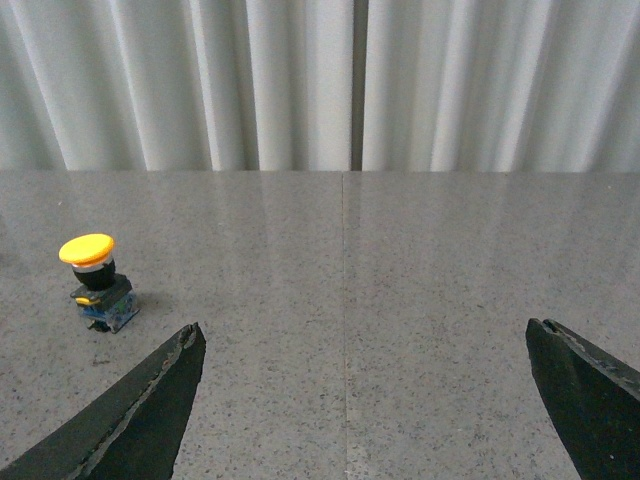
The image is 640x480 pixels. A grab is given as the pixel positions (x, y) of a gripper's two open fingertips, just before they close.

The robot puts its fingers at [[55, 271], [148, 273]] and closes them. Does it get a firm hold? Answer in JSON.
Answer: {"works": true}

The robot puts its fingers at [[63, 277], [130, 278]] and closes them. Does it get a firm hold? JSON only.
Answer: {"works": true}

